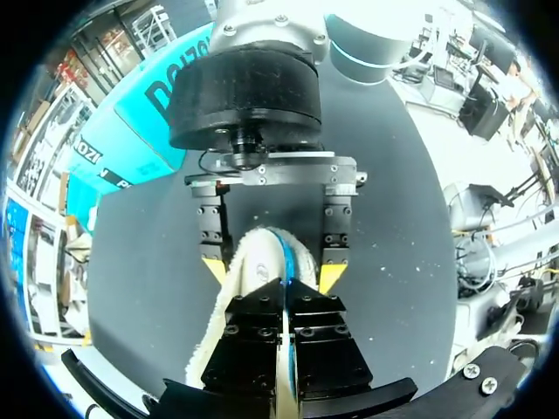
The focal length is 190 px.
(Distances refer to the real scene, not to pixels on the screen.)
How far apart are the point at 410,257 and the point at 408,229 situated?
3.1 cm

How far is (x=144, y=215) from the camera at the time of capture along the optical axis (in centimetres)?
23.8

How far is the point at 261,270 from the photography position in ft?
0.42

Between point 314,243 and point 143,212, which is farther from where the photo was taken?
point 143,212

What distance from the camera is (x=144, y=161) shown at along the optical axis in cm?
20.7

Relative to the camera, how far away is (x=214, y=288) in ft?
0.60

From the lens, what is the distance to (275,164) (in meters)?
0.11

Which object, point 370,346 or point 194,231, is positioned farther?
point 194,231

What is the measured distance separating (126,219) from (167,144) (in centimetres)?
16.6

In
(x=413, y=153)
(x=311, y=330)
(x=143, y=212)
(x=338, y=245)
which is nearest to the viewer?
(x=311, y=330)

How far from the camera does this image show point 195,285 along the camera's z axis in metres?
0.19

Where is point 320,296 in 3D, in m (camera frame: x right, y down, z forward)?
(0.018, 0.042, 0.088)

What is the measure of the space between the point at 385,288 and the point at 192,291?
212 millimetres

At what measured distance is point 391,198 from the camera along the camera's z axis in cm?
18.5

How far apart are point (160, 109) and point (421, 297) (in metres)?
0.40

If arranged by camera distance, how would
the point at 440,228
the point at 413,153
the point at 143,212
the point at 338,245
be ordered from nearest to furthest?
the point at 338,245, the point at 440,228, the point at 413,153, the point at 143,212

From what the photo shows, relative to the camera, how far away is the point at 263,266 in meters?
0.13

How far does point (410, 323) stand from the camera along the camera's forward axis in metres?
0.14

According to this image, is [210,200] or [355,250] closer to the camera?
[210,200]

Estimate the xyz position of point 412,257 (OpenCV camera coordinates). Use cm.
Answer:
(13.7, 4.6, 15.9)

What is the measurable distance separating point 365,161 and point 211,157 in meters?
0.21

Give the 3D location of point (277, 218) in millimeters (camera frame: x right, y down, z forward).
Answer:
(-8, 4, 199)

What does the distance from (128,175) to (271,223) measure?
0.28 meters
